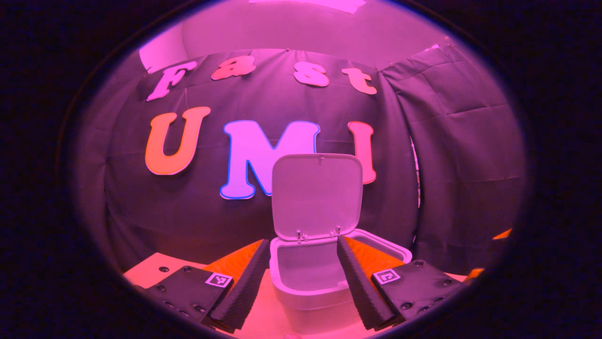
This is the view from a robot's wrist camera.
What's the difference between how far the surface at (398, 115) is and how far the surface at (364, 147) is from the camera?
14.9 centimetres

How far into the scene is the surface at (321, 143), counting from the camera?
67.8 centimetres

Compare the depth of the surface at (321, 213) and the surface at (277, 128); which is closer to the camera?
the surface at (321, 213)

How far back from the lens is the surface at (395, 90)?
94.4 centimetres

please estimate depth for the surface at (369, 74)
91.3 centimetres

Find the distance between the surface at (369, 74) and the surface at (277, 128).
104.0 centimetres

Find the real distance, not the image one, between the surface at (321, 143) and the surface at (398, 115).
75.9 centimetres

